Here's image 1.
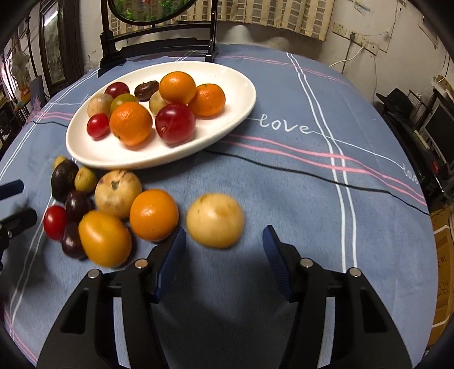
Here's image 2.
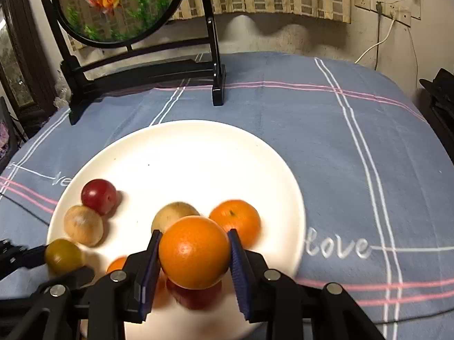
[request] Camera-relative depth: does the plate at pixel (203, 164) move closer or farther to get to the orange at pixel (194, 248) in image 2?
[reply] closer
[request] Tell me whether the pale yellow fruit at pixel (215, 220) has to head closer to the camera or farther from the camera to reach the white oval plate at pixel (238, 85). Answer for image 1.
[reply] farther
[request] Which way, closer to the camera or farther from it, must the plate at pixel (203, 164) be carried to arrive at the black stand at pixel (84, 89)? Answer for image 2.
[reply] farther
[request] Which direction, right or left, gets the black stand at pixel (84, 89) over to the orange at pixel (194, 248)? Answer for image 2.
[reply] right
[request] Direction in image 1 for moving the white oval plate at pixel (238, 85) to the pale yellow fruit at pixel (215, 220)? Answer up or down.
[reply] down
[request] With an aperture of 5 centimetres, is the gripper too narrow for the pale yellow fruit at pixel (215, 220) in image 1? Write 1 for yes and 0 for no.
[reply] 0
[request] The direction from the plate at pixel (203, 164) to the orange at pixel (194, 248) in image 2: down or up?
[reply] down
